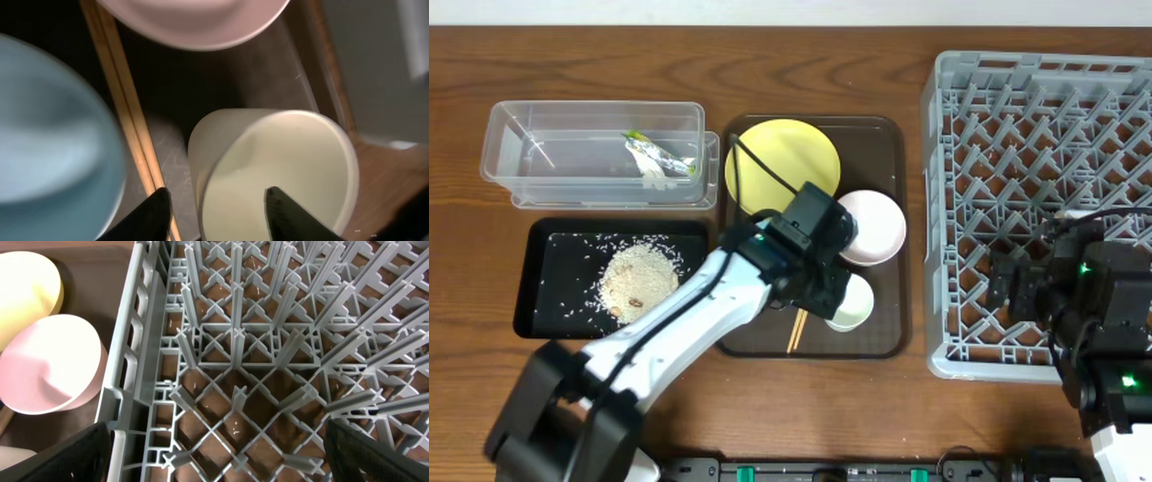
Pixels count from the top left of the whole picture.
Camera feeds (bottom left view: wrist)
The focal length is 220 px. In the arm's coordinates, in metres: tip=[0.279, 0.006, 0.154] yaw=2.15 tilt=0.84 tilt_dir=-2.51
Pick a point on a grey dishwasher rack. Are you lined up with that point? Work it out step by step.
Grey dishwasher rack: pixel (235, 341)
Spot straight below the gripper: (222, 448)
Error right in the picture ~ 0.015 m
Error up in the picture ~ 0.093 m
Picture right, in the arm's axes = (cos(yaw), sin(yaw)) = (cos(2.15), sin(2.15)) = (-0.547, 0.837)
Picture up, in the arm's axes = (-sin(yaw), cos(yaw)) = (-0.837, -0.547)
Move = error right * picture right + error up * picture up = 0.015 * (-0.547, 0.837) + 0.093 * (-0.837, -0.547) = (-0.086, -0.038) m
New position = tip + move = (0.279, 0.006) + (-0.086, -0.038) = (0.193, -0.032) m
Distance to move = sqrt((-0.086)**2 + (-0.038)**2) = 0.094 m
Lined up (within 0.02 m)? 0.094 >= 0.02, so no
